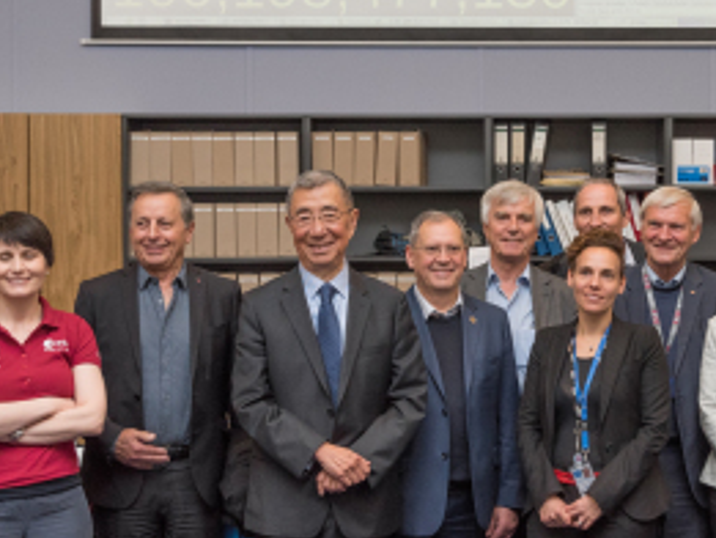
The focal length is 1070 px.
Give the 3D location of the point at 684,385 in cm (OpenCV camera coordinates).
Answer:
(102, 37, 323)

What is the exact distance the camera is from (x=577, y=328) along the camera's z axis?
3.09 m

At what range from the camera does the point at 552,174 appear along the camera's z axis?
5.59m

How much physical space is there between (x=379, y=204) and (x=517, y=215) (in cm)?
258

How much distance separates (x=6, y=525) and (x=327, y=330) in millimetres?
940

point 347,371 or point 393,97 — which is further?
point 393,97

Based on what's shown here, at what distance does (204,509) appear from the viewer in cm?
323

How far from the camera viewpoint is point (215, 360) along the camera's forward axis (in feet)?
10.8

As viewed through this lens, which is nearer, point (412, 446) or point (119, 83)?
point (412, 446)

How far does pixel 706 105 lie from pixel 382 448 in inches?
137

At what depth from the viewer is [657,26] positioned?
18.3ft

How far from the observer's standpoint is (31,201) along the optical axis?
5786 millimetres

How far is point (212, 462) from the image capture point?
3.25m

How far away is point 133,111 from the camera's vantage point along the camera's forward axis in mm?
6002

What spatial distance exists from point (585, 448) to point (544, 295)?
2.03ft

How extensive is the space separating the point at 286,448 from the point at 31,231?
853 mm

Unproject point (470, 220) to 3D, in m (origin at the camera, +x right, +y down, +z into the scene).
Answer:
(0.62, -0.26, 5.78)

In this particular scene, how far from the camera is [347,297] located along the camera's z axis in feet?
10.2

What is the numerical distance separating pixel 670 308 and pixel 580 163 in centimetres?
251

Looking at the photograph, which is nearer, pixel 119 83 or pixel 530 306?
pixel 530 306

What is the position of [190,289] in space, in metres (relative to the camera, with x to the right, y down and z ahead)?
(-0.48, 0.06, 3.30)
